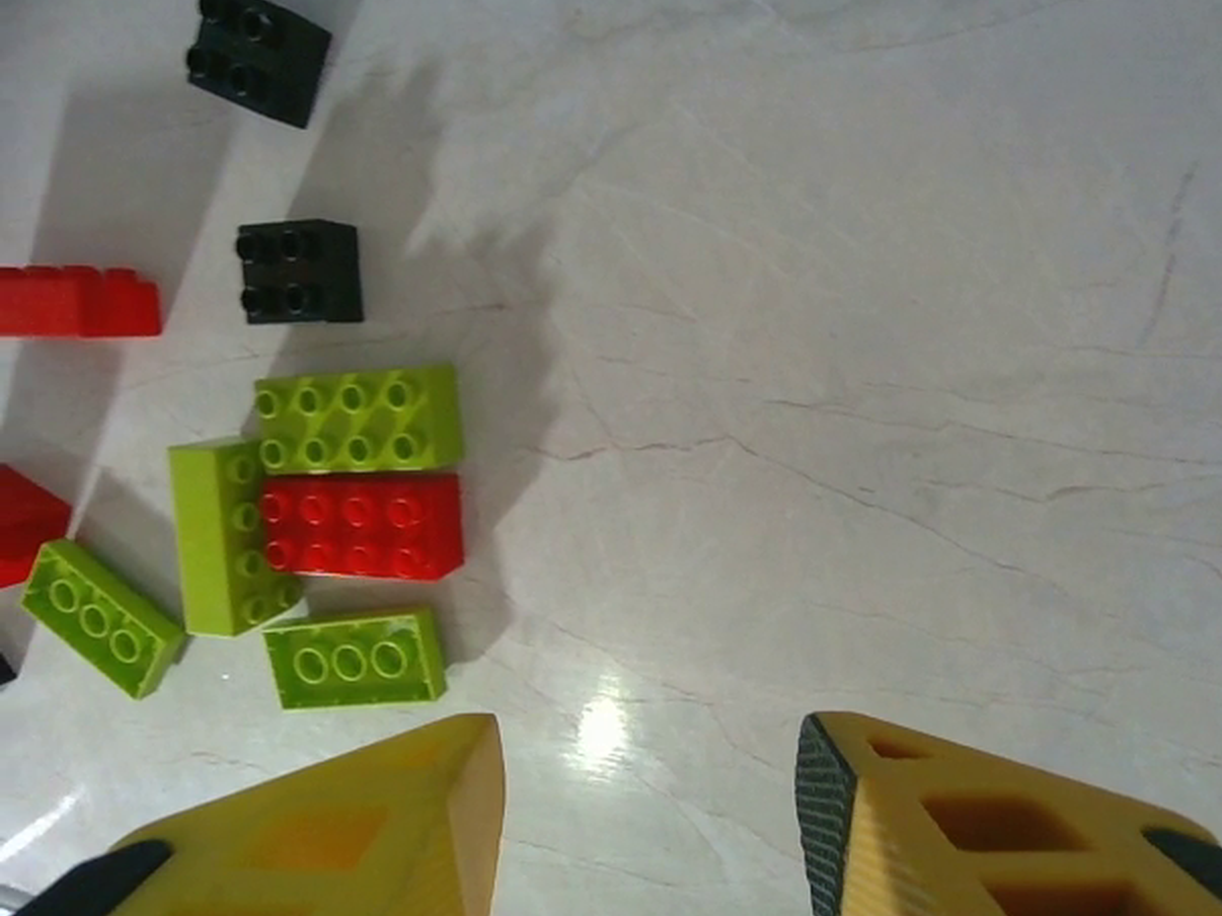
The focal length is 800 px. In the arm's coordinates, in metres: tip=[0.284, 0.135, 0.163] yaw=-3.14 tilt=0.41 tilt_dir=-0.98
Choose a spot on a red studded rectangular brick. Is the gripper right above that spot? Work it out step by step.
Red studded rectangular brick: pixel (359, 527)
Where the gripper would land: (767, 512)
Error right in the picture ≈ -0.128 m
Error up in the picture ≈ -0.006 m
Picture right, in the arm's axes = (cos(yaw), sin(yaw)) = (cos(-3.14), sin(-3.14)) = (-1.000, -0.002)
Picture up, in the arm's axes = (-sin(yaw), cos(yaw)) = (0.002, -1.000)
Move = error right · picture right + error up · picture up = -0.128 · (-1.000, -0.002) + (-0.006) · (0.002, -1.000) = (0.128, 0.006) m
New position = tip + move = (0.284, 0.135) + (0.128, 0.006) = (0.412, 0.141) m
Length of the move = √(0.128² + 0.006²) = 0.128 m
Lined up (within 0.02 m)? 0.128 ≥ 0.02, so no
